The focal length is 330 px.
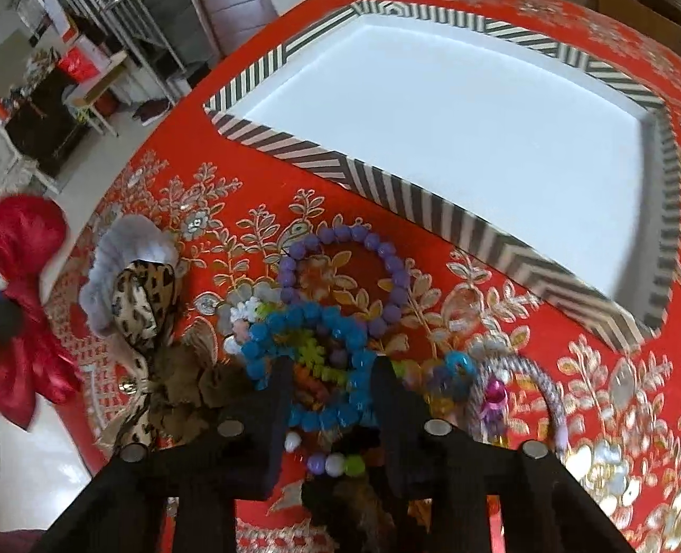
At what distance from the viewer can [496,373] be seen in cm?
13.3

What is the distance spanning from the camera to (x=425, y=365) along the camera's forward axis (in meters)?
0.146

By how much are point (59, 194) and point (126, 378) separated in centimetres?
288.7

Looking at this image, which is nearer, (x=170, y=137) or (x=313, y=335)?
(x=313, y=335)

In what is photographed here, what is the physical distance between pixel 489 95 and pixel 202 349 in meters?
0.272

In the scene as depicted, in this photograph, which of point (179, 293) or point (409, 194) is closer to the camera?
point (409, 194)

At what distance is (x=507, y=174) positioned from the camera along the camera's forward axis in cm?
17.6

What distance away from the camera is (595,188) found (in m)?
0.158

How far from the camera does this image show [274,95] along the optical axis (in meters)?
0.261

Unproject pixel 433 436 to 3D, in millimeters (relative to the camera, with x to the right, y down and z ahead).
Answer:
(24, 41, 74)

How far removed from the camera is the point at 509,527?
5.1 cm

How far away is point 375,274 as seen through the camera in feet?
0.561

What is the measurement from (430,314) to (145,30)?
241.1 cm

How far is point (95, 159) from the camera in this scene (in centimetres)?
188.3

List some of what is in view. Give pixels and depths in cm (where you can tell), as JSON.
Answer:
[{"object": "blue bead bracelet", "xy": [307, 331]}, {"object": "striped tray", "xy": [407, 194], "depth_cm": 15.3}]

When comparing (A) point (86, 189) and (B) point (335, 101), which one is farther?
(A) point (86, 189)

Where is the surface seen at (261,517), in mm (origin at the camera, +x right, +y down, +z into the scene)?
(-39, 123, 129)

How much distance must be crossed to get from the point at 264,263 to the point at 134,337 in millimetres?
88
